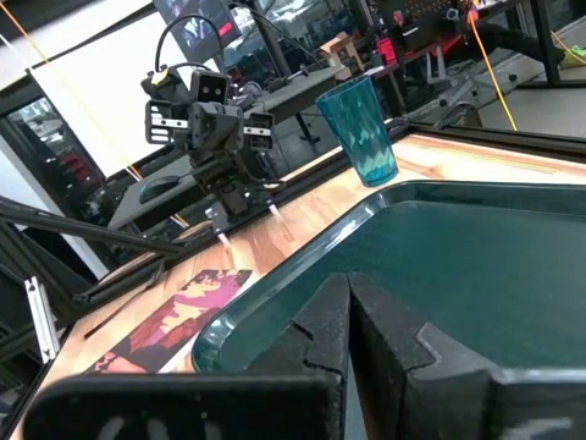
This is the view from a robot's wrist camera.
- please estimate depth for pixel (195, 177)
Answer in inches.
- Approximately 27.8in.
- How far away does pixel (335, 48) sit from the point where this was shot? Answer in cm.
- Pixel (335, 48) sits about 252.5cm away.
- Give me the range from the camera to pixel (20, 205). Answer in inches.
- Depth: 26.9in.
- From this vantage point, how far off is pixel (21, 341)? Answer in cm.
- About 70.8cm from the camera.
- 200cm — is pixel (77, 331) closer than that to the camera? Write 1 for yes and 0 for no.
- 1
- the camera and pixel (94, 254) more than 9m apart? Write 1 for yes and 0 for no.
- 0
